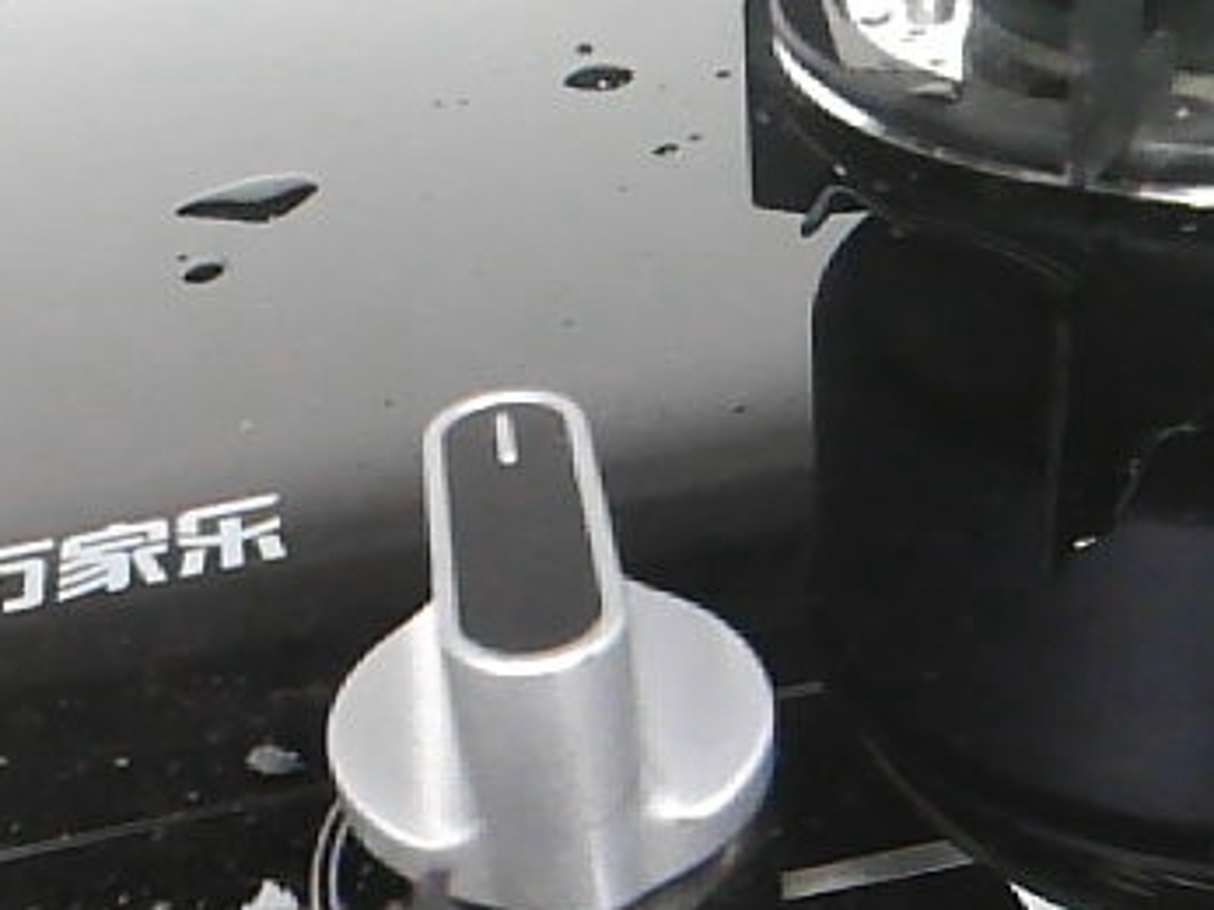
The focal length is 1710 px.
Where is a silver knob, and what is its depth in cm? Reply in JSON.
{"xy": [540, 701], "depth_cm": 13.7}
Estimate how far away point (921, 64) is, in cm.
29.0
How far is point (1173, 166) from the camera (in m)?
0.24
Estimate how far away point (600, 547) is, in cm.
14.5
